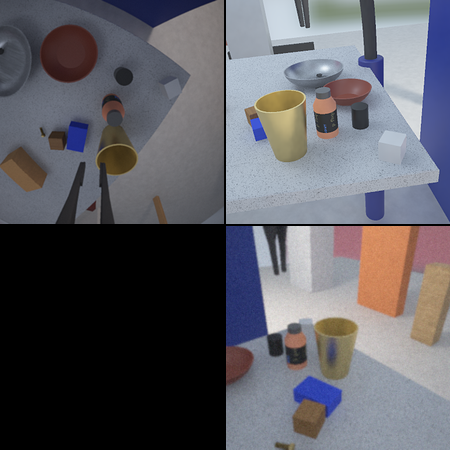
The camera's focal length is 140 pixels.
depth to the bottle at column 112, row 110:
0.26 metres
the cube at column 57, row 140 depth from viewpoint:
0.34 metres
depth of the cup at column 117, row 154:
0.36 metres
